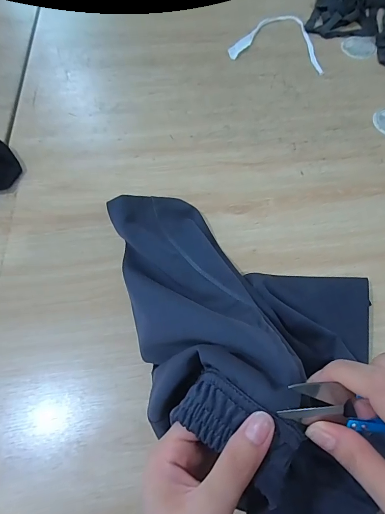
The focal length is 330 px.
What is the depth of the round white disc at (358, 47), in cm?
63.1
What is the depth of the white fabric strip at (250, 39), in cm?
62.9
